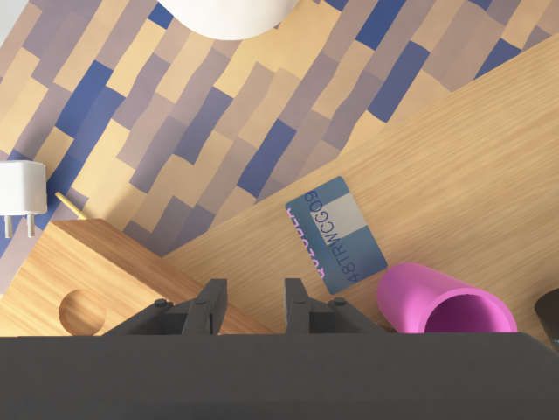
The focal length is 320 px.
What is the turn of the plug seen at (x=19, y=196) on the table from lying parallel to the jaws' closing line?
88 deg.
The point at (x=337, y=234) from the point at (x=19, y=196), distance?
25 cm.
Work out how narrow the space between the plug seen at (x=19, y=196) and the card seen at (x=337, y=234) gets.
20 cm.
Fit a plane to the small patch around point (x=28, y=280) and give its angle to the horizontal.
0 deg.
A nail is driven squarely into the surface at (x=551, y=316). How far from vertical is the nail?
90 deg.
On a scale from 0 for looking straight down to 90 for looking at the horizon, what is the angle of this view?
2 deg.
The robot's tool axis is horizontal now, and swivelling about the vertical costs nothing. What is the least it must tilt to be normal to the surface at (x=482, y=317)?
0 deg.
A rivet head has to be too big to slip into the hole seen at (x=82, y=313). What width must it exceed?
3 cm.
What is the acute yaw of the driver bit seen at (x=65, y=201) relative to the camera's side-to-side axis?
41 deg.
